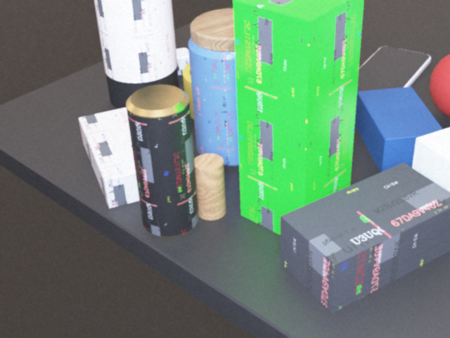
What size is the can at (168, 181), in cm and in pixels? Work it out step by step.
True size ≈ 13.9 cm
Edges: (155, 85), (176, 237)
Size in pixels = √((176 - 155)² + (237 - 85)²) = 153 px
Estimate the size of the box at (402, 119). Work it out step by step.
True size ≈ 7.3 cm
Edges: (363, 140), (426, 107)
Size in pixels = √((426 - 363)² + (140 - 107)²) = 71 px
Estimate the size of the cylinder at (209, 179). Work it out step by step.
True size ≈ 6.4 cm
Edges: (208, 153), (213, 220)
Size in pixels = √((213 - 208)² + (220 - 153)²) = 67 px
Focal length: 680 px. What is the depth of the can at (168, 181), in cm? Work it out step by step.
Depth = focal length · true size / size in pixels = 680 · 13.9 / 153 = 61.8 cm
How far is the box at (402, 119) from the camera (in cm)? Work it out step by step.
Depth = focal length · true size / size in pixels = 680 · 7.3 / 71 = 69.9 cm
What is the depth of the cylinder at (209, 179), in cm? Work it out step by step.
Depth = focal length · true size / size in pixels = 680 · 6.4 / 67 = 65.0 cm
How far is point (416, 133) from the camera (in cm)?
67.8
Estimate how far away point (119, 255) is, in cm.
202.8
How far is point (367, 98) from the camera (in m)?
0.74
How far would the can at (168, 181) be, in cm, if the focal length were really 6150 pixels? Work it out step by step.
Depth = focal length · true size / size in pixels = 6150 · 13.9 / 153 = 558.7 cm
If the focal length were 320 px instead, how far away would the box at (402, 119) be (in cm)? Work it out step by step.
Depth = focal length · true size / size in pixels = 320 · 7.3 / 71 = 32.9 cm
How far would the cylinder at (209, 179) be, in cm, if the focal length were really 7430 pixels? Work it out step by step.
Depth = focal length · true size / size in pixels = 7430 · 6.4 / 67 = 709.7 cm
